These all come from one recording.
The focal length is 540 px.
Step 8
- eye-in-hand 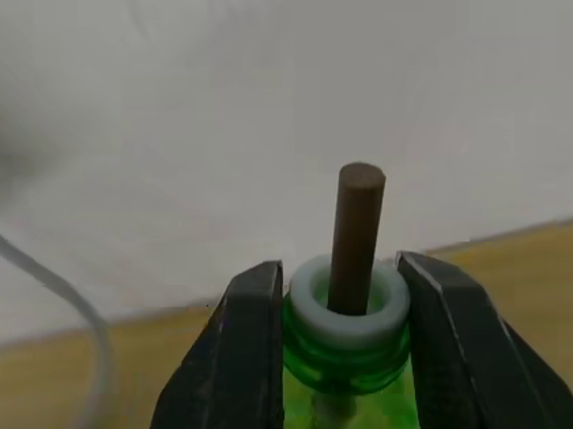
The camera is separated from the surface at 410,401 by 3.6 in.
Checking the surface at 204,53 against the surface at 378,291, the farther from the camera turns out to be the surface at 204,53.
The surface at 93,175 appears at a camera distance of 9.2 in.
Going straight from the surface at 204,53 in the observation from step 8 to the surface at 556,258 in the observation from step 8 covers 7.8 in.
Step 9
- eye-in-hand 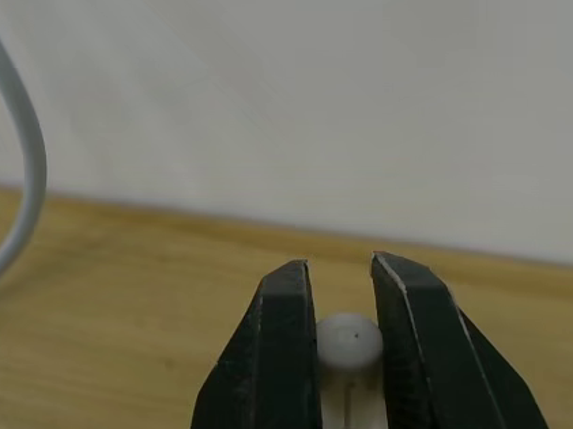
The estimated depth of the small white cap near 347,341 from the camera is 3.3 in.
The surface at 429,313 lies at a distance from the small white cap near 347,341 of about 0.6 in.
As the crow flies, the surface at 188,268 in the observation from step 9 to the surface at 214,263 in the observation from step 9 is 0.4 in.
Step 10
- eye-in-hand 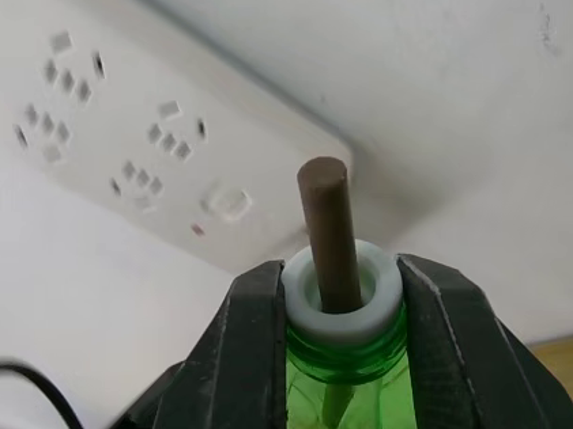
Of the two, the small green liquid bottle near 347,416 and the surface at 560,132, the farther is the surface at 560,132.
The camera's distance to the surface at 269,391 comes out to 2.5 in.
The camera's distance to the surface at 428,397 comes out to 3.1 in.
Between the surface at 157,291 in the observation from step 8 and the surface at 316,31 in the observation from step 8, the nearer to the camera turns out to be the surface at 316,31 in the observation from step 8.
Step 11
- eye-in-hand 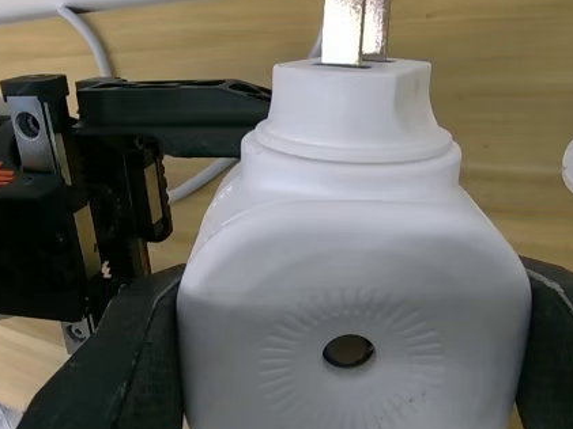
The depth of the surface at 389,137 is 3.1 in.
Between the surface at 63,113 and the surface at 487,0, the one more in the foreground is the surface at 63,113.
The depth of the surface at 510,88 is 9.8 in.
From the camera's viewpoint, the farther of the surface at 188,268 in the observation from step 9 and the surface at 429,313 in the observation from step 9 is the surface at 188,268 in the observation from step 9.
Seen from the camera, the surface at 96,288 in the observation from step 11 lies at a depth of 5.6 in.
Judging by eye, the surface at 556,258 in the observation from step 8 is 10.5 in from the camera.
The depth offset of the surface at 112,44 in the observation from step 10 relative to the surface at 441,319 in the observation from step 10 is 4.2 in.
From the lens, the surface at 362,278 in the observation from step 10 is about 3.8 in away.
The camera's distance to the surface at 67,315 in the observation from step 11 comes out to 5.4 in.
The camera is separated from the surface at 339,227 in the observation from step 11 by 2.9 in.
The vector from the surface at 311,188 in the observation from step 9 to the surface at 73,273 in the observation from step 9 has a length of 3.9 in.
